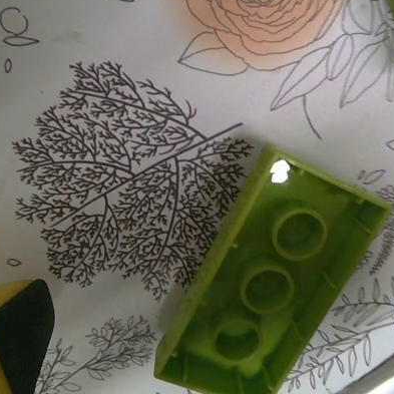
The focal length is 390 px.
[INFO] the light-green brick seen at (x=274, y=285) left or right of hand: Right
